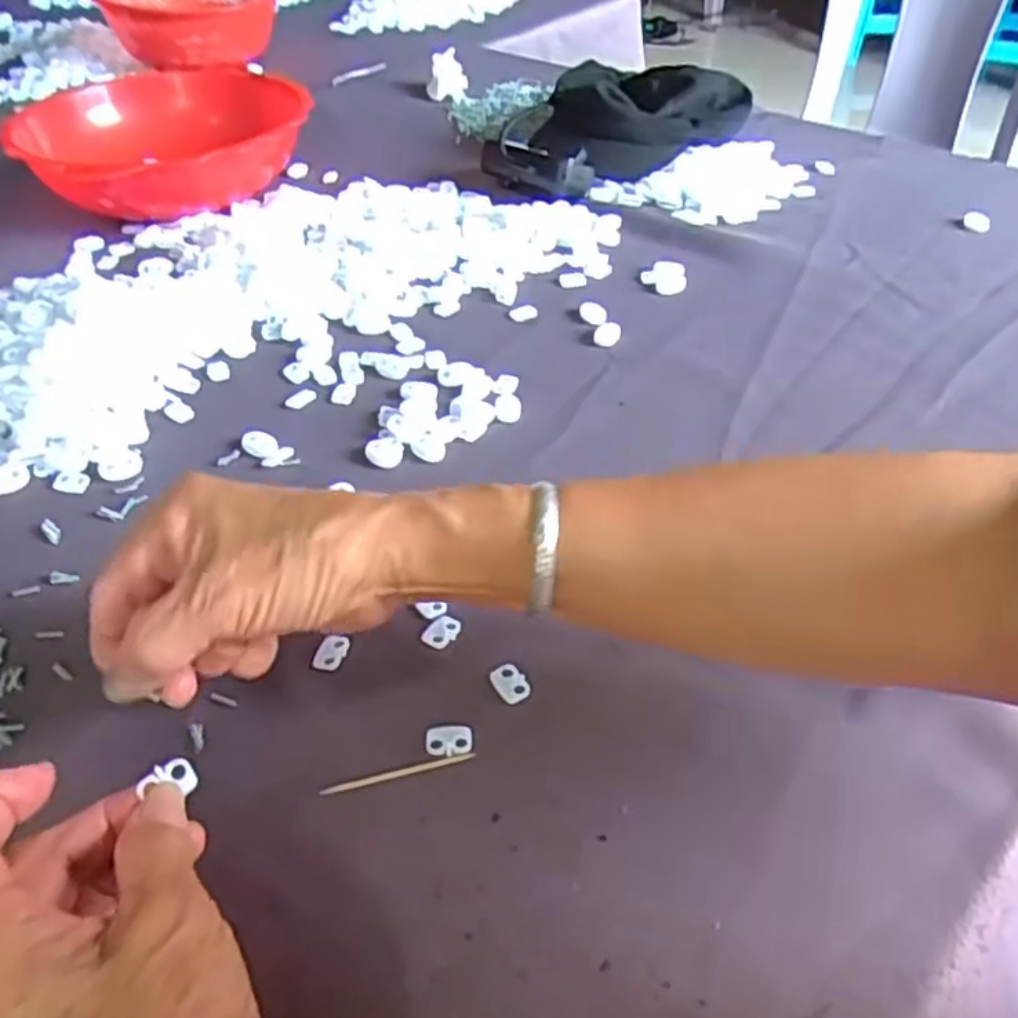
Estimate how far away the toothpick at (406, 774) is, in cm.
34.3
